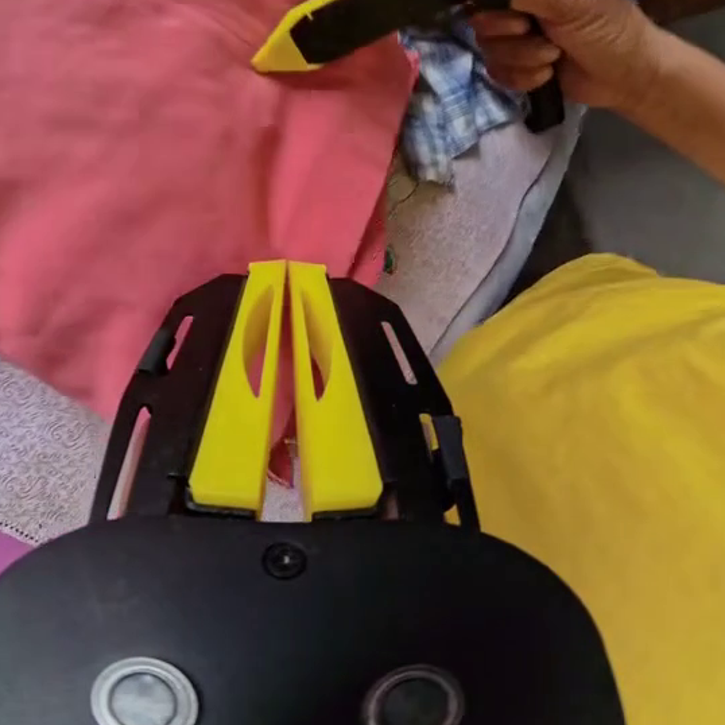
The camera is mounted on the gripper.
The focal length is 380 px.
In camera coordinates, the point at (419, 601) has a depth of 5 centimetres.
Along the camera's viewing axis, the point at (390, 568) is 6 centimetres out.
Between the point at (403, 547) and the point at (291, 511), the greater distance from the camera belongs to the point at (291, 511).
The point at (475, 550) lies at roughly 6 centimetres from the camera.
